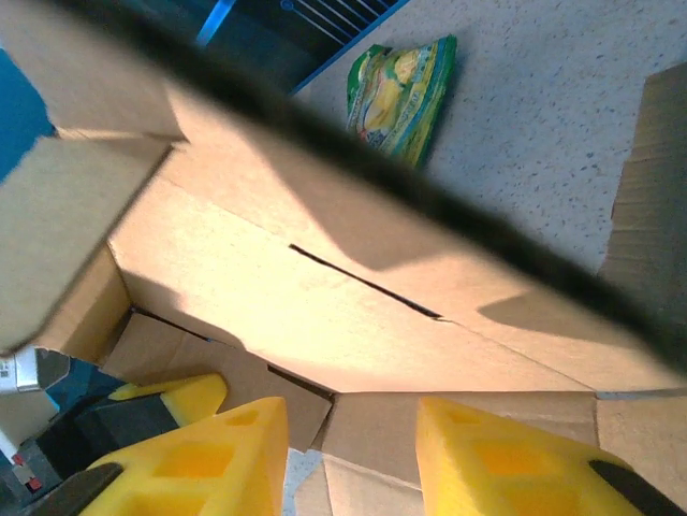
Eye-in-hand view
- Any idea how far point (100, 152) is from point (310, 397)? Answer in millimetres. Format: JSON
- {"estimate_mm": 227}
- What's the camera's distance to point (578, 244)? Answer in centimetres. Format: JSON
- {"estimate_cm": 26}
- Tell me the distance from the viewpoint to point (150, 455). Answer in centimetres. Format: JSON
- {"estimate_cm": 7}
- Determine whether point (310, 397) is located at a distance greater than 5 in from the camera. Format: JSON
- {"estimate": true}
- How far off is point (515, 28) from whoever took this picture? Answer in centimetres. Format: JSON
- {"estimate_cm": 34}
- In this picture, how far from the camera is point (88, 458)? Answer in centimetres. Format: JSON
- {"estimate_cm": 22}
